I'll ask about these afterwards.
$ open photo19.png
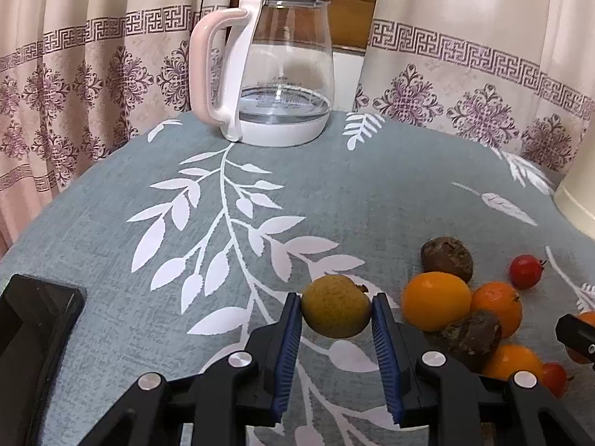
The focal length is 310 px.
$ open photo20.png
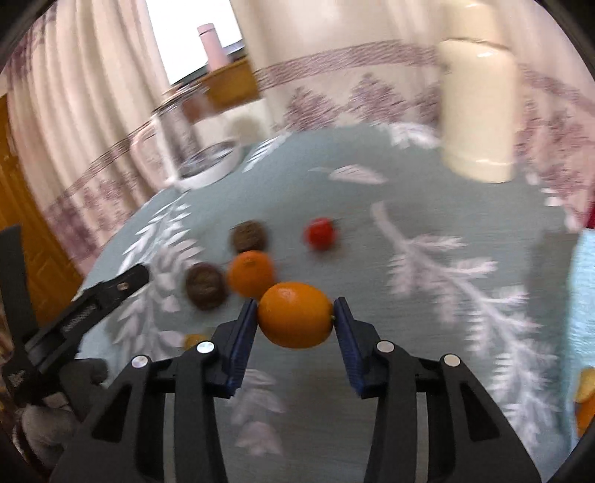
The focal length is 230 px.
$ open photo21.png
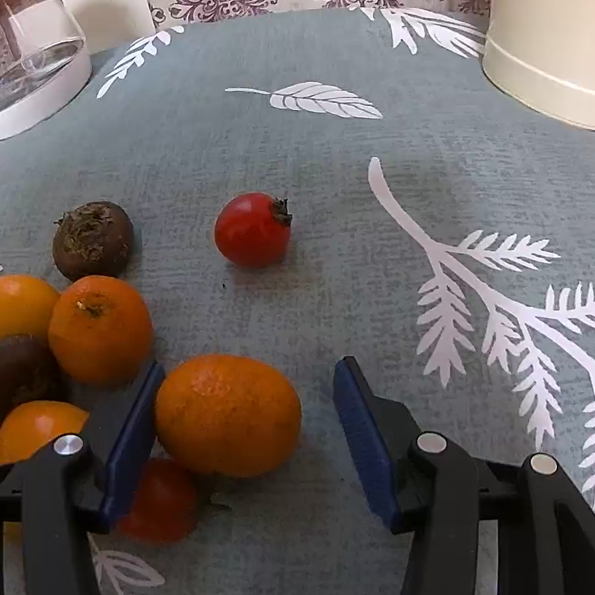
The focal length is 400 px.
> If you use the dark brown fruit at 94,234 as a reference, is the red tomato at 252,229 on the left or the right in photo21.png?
right
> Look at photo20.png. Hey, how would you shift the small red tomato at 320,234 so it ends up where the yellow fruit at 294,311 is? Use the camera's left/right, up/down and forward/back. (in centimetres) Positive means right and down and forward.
[-2.3, +4.1, -9.1]
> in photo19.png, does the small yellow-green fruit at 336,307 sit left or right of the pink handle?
right
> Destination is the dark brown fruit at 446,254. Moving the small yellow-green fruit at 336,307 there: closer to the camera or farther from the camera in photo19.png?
farther
